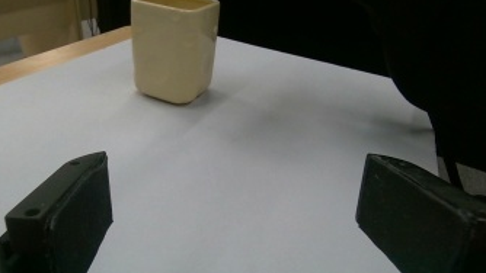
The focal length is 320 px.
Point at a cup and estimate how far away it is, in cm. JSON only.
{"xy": [175, 51], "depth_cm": 34.3}
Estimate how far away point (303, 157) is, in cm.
32.7
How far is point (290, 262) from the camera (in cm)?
22.7
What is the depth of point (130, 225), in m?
0.240
